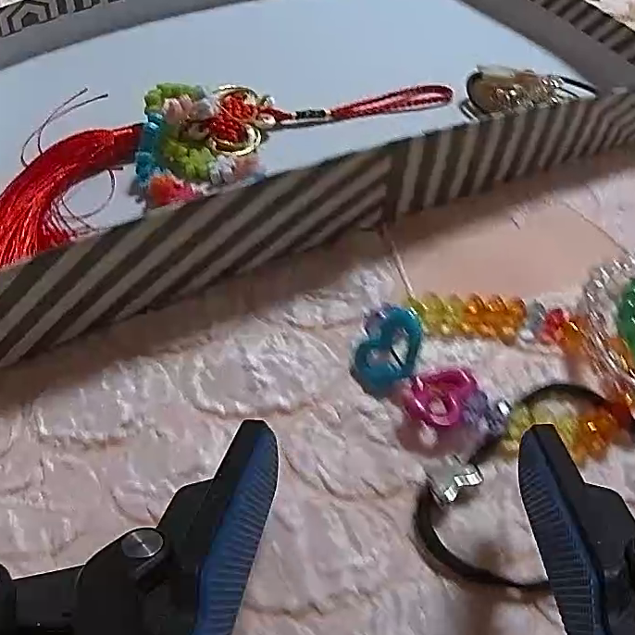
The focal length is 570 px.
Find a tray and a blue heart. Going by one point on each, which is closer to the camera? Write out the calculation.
Tray: at (328, 19), depth ≈ 29.7 cm
Blue heart: at (379, 367), depth ≈ 15.6 cm
Compare the depths: 15.6 < 29.7
Answer: blue heart
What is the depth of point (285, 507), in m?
0.13
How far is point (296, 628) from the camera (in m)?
0.11
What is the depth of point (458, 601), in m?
0.12
